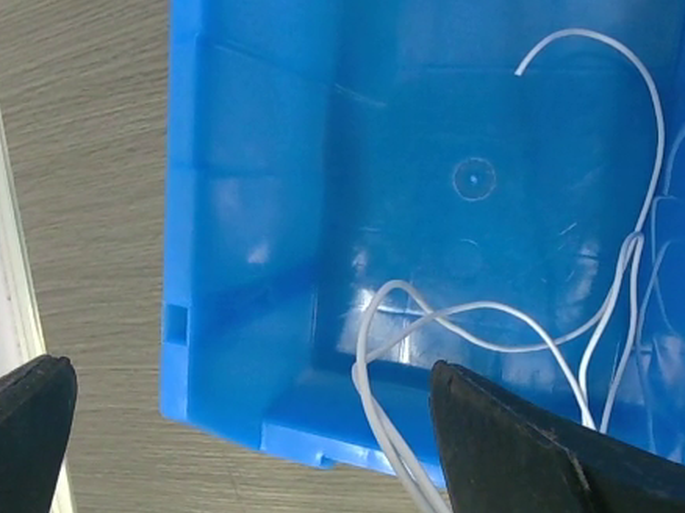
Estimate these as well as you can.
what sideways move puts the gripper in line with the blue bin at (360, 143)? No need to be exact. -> right: 4 cm
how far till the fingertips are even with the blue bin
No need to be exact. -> 13 cm
